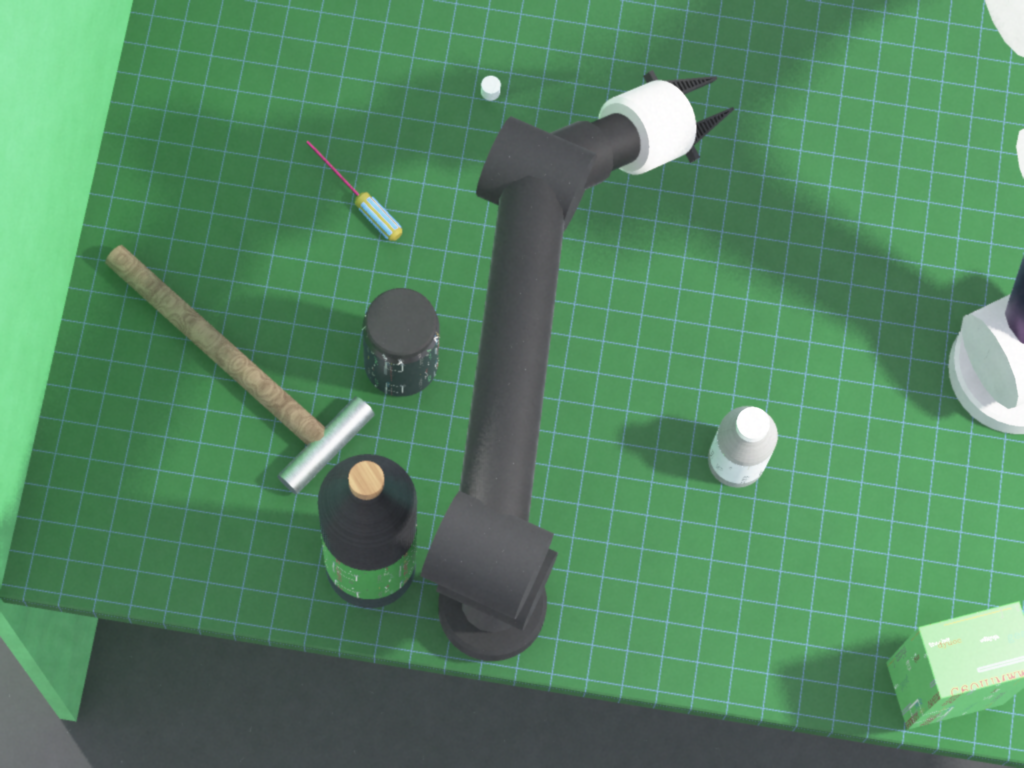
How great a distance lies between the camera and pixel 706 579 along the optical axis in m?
2.481

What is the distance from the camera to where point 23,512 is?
2473 millimetres

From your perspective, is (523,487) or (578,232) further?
(578,232)

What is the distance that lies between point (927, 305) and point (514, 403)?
0.598 m

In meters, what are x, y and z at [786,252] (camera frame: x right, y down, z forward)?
(0.279, -0.134, 2.588)

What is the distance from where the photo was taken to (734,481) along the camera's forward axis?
249.1cm

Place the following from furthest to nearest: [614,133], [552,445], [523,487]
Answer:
[552,445]
[614,133]
[523,487]

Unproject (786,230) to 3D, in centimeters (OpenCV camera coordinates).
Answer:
(28.0, -15.6, 259.5)

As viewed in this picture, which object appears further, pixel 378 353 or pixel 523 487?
pixel 378 353

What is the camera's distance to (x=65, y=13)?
7.605 ft

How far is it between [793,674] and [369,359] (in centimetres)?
50.9

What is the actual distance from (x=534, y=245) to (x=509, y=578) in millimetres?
330

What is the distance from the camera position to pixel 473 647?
2.416 metres

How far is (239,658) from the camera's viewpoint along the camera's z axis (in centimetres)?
306.8

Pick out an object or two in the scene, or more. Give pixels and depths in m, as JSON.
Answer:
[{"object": "jar", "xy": [401, 342], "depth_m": 2.406}, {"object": "bottle", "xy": [742, 446], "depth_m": 2.414}]

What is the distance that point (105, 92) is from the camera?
2.574 m

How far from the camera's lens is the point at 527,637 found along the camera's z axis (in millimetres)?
2420

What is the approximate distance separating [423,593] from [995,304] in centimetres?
61.6
